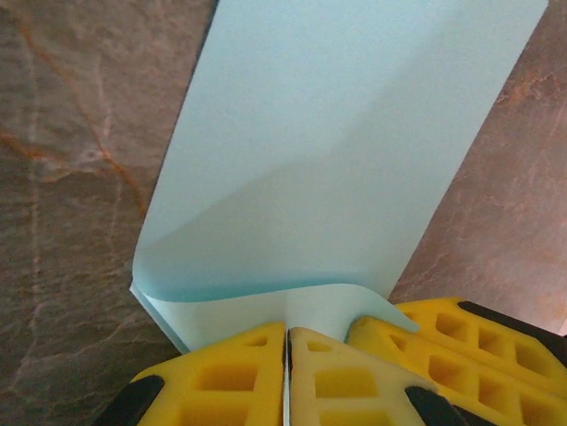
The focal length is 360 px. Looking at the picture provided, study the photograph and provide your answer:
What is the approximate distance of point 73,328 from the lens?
0.064 m

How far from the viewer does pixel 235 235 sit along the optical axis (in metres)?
0.081

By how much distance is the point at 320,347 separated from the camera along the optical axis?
80mm

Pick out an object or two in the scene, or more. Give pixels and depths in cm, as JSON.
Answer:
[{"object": "sheet", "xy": [342, 148], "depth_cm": 9.1}]

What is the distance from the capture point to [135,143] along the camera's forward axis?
0.194 ft

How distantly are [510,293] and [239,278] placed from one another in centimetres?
25.2

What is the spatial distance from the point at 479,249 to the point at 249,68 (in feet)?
0.540

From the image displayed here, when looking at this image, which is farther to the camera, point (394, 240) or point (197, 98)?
point (394, 240)

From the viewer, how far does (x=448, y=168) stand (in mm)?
131

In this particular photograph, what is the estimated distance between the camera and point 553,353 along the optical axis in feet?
0.377

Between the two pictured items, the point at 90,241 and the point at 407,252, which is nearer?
the point at 90,241

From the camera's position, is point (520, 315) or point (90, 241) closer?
point (90, 241)

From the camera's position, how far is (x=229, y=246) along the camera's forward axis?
3.17 inches

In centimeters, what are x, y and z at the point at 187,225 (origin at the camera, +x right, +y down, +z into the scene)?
(-1.9, 0.2, 7.2)

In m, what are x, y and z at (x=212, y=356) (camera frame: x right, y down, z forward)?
(-0.015, 0.030, 0.075)

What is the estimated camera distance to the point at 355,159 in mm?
96

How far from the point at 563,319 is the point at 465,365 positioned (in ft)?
1.835

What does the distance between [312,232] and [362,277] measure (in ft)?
0.116
